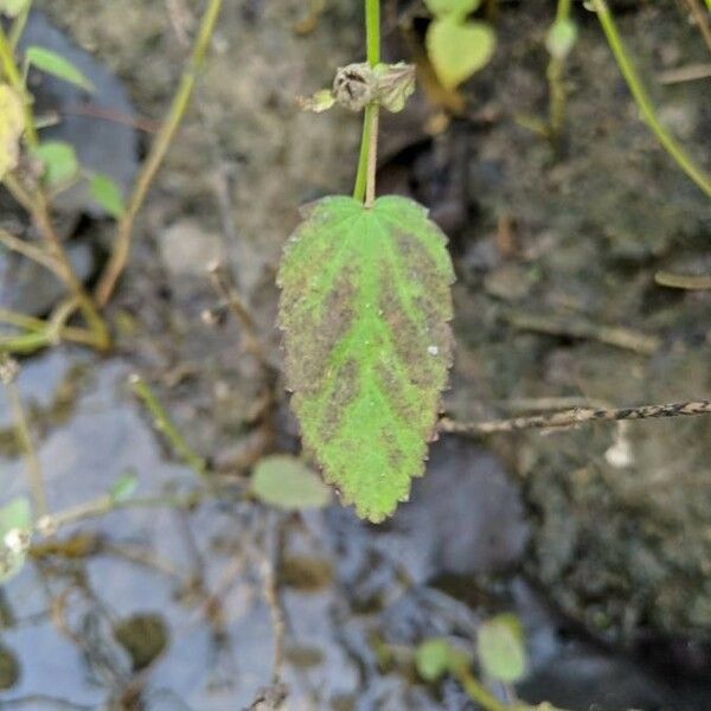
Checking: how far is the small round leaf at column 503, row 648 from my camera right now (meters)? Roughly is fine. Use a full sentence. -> The small round leaf at column 503, row 648 lies at roughly 0.20 m from the camera.
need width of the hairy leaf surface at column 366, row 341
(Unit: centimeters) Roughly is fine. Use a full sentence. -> Measured across, the hairy leaf surface at column 366, row 341 comes to 2 cm.
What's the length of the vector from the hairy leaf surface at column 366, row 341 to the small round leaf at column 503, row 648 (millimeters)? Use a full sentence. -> The distance separating the hairy leaf surface at column 366, row 341 and the small round leaf at column 503, row 648 is roughly 68 mm.
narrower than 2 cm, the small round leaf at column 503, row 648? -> yes
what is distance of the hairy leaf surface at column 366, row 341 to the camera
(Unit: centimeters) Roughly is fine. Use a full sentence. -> Measured from the camera, the hairy leaf surface at column 366, row 341 is 16 cm away.
